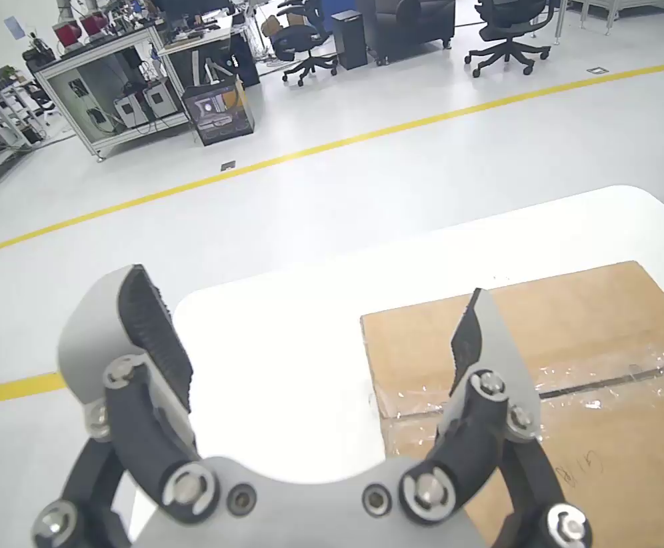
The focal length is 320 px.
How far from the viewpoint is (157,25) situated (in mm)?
2362

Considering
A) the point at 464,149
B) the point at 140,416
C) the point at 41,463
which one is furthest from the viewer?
the point at 464,149

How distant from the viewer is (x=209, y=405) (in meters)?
0.440

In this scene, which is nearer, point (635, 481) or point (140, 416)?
point (140, 416)

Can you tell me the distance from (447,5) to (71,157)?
3.879m

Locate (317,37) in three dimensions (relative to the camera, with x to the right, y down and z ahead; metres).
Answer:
(-0.145, -2.451, 3.217)

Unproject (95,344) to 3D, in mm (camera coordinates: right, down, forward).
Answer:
(-67, 20, 84)

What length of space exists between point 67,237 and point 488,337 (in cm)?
254.8

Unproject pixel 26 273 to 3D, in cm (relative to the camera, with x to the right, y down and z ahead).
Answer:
(-184.6, -0.7, 174.0)

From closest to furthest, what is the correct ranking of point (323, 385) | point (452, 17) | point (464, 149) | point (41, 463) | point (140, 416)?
point (140, 416) < point (323, 385) < point (41, 463) < point (464, 149) < point (452, 17)

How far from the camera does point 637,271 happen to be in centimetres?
32.6

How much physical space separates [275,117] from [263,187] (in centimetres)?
106.0

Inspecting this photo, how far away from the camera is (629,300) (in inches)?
12.04

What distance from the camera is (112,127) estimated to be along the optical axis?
2810 mm

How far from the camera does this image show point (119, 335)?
0.085 meters

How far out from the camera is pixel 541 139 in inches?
69.78

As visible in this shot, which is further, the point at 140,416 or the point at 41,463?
the point at 41,463

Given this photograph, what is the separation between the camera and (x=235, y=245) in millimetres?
1590

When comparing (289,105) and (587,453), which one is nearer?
(587,453)

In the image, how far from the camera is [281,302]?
0.533 meters

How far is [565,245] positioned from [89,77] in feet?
12.011

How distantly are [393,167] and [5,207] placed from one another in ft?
10.369

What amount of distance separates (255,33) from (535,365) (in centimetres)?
483.1
